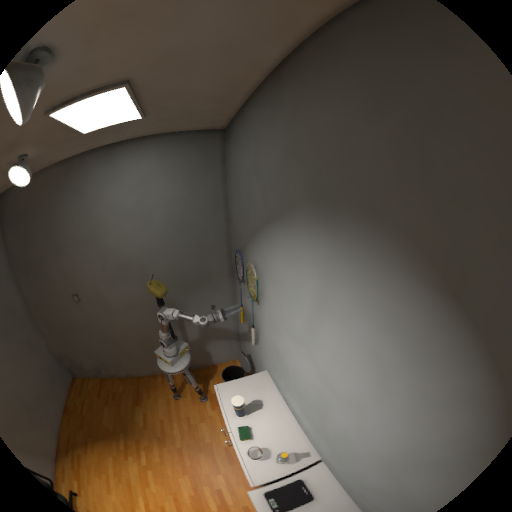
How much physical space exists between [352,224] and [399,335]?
272 millimetres

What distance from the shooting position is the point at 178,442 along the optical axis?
1.087m

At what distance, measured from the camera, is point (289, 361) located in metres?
0.851

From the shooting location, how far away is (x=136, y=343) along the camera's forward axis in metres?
1.654

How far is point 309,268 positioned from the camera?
0.596 metres

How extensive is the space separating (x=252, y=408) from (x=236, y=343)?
1.200 m

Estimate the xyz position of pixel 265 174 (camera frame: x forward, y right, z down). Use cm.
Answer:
(78.2, 4.2, -36.0)

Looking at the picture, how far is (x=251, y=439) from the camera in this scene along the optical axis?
738 millimetres

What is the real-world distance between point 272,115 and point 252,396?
1.590m

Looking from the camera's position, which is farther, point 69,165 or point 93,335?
point 93,335

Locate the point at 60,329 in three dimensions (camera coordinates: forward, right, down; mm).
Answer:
(1225, -2286, 859)

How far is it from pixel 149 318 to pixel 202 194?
1.316 metres

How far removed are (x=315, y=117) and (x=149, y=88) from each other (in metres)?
0.736

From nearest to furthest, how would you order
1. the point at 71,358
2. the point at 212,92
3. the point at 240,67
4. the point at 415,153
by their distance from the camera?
the point at 415,153 < the point at 240,67 < the point at 212,92 < the point at 71,358

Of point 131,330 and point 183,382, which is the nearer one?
point 131,330

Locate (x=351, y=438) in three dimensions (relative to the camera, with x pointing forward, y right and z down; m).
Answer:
(0.393, 0.350, 0.668)

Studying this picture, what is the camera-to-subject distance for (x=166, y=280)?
5.196 feet

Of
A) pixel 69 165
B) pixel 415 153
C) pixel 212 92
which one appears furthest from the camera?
pixel 69 165

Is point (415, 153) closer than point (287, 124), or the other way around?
point (415, 153)

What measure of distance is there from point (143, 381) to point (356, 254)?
8.796 ft

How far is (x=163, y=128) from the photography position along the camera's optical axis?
1.066 meters

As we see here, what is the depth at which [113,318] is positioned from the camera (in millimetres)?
1478

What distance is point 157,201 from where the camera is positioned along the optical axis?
1.345 m
